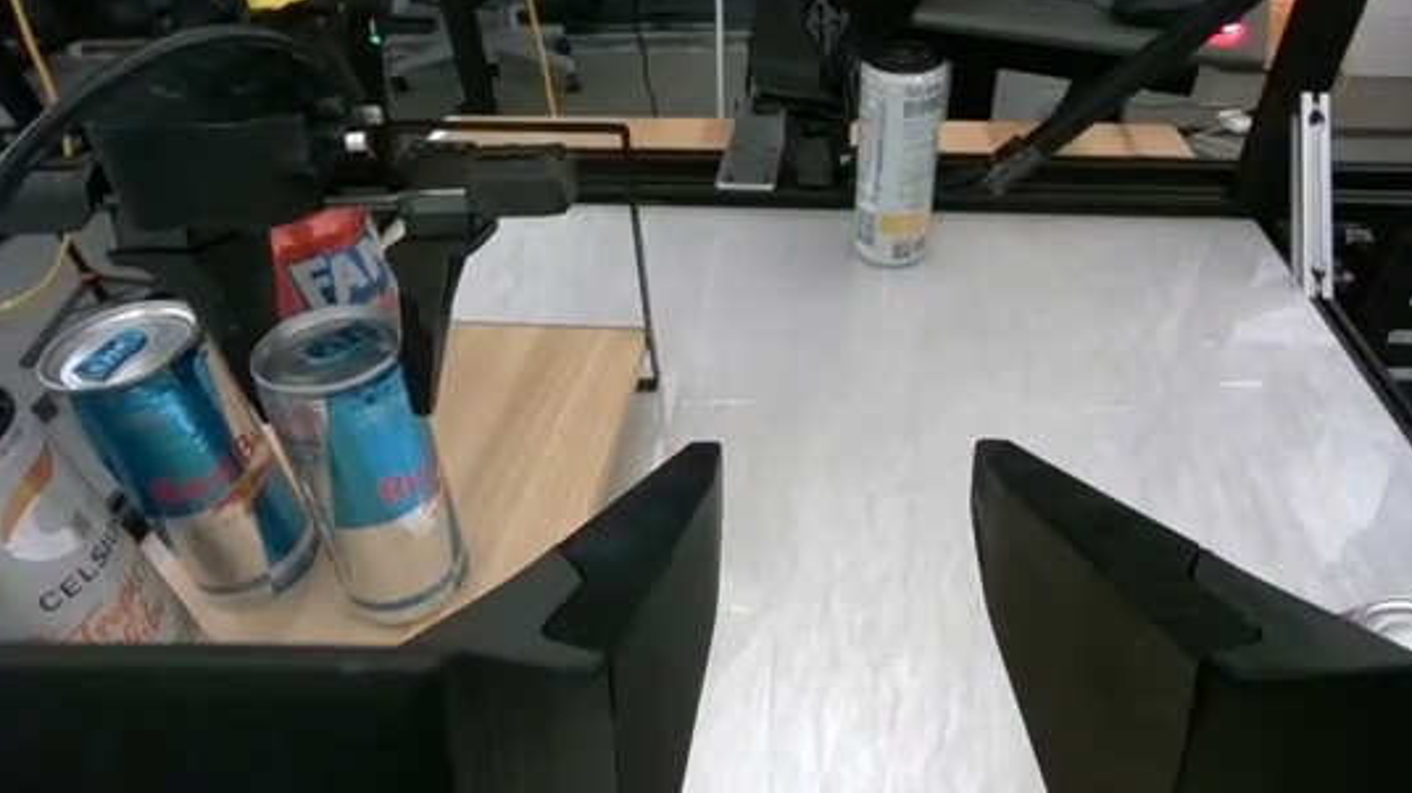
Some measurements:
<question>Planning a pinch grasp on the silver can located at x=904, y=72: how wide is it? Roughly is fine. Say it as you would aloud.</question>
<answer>five centimetres</answer>
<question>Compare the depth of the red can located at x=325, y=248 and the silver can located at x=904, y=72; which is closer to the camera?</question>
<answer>the red can</answer>
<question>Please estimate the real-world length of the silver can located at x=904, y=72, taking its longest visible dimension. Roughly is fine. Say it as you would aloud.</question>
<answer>fifteen centimetres</answer>
